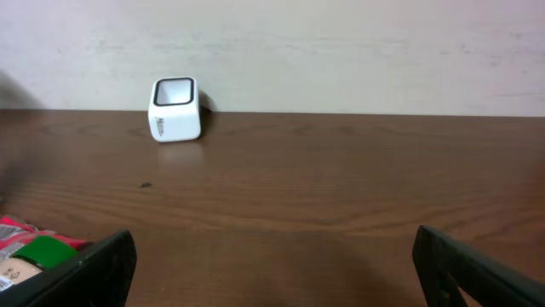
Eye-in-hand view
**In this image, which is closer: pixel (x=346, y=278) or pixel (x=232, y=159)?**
pixel (x=346, y=278)

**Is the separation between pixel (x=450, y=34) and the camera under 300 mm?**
nope

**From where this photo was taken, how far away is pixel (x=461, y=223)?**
323 mm

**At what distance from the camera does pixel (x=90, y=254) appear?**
75 mm

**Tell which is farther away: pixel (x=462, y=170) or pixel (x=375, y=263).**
pixel (x=462, y=170)

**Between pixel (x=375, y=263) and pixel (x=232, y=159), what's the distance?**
263 mm

